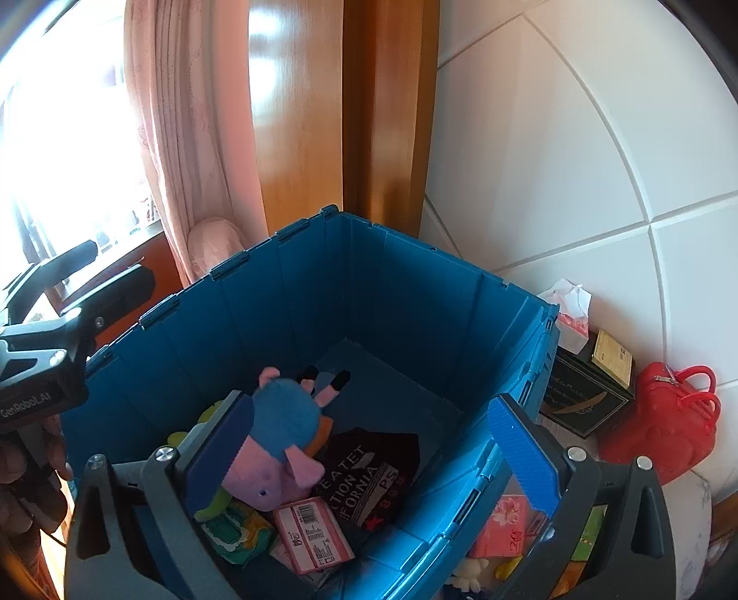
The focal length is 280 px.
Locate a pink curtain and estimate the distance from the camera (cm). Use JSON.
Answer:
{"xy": [185, 139], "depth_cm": 79.4}

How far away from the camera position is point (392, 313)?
510 mm

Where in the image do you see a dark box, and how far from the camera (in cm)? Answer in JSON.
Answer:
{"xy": [586, 397], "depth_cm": 40.4}

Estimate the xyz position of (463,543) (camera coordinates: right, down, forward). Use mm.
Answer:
(67, 163, 142)

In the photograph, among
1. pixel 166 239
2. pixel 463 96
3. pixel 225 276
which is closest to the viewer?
pixel 225 276

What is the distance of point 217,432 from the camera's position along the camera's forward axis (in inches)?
3.22

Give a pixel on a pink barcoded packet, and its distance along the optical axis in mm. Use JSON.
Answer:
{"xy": [314, 536], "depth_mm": 301}

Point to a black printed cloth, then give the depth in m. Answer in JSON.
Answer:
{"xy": [369, 476], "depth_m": 0.397}

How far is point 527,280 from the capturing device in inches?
20.29

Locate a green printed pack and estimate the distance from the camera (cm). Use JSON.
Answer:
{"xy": [240, 531], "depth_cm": 29.9}

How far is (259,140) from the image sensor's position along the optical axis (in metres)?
0.552

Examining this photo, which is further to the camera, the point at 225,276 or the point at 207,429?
the point at 225,276

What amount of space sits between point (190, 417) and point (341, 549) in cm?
30.3

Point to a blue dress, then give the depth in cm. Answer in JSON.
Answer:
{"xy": [282, 439], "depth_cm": 31.5}

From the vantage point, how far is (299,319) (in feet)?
1.632

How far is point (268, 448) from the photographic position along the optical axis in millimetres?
304

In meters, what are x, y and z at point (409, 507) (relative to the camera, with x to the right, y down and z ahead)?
(0.053, 0.254, 0.304)

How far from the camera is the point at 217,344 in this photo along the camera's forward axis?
0.369m

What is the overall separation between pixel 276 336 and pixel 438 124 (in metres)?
0.495

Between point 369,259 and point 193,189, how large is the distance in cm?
100.0

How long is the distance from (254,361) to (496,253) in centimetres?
50.4

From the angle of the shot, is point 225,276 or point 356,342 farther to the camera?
point 356,342

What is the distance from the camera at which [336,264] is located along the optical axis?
1.678 feet
